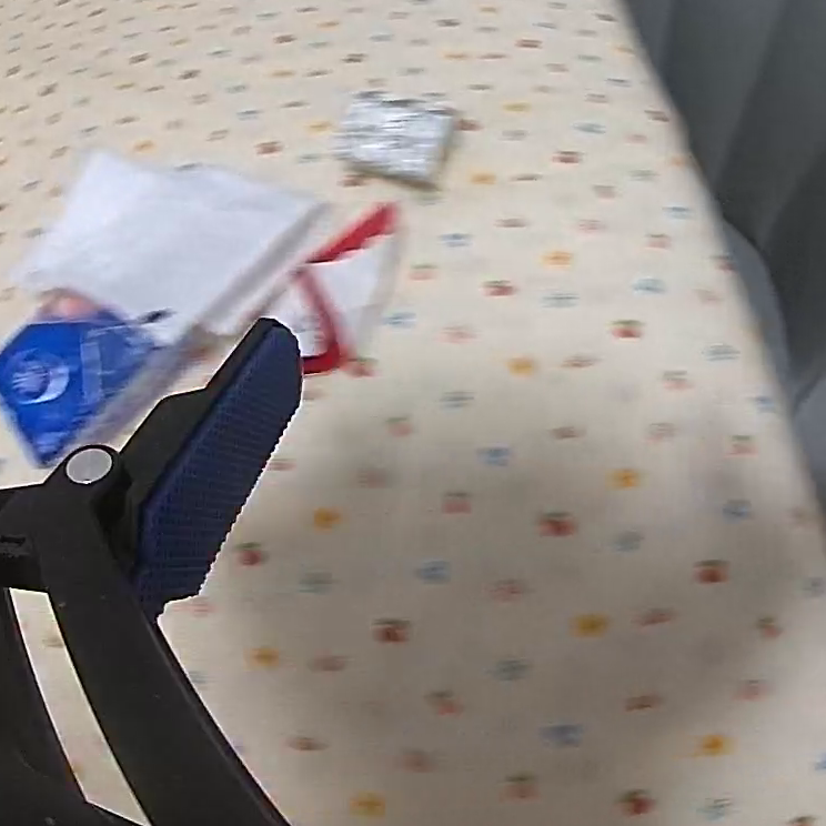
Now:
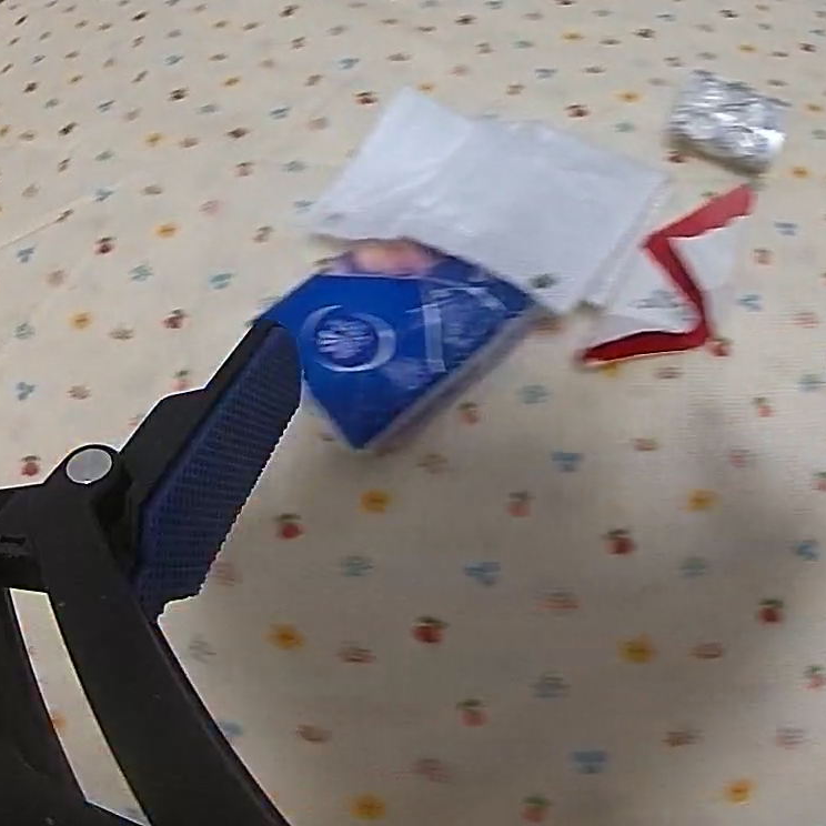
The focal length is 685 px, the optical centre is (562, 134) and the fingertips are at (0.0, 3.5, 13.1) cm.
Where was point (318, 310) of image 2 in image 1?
[19, 354]
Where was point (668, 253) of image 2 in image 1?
[309, 279]
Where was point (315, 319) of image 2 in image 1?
[15, 361]
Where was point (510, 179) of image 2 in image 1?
[163, 225]
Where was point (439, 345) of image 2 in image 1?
[96, 377]
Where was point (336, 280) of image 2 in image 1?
[38, 327]
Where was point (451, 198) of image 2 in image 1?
[112, 248]
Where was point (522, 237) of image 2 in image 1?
[154, 277]
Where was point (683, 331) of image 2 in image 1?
[315, 354]
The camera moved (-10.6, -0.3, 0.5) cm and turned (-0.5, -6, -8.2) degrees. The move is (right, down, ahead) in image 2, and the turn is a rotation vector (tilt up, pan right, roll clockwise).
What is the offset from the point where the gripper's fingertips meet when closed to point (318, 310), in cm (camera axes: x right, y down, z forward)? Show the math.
In image 1: (19, 354)
Lens distortion: too large to triangulate
Depth: about 18.5 cm
Right of the camera: about -7.0 cm
Down from the camera: about 5.1 cm
Offset = (right, down, depth) - fingertips = (-7.0, 5.1, 18.5) - (0.0, 3.5, 13.1) = (-7.0, 1.6, 5.4) cm
Between the fingers? no
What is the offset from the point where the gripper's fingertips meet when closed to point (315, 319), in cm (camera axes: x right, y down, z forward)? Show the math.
In image 1: (15, 361)
Lens distortion: too large to triangulate
Depth: about 18.2 cm
Right of the camera: about -7.0 cm
Down from the camera: about 5.3 cm
Offset = (right, down, depth) - fingertips = (-7.0, 5.3, 18.2) - (0.0, 3.5, 13.1) = (-7.0, 1.8, 5.1) cm
Between the fingers? no
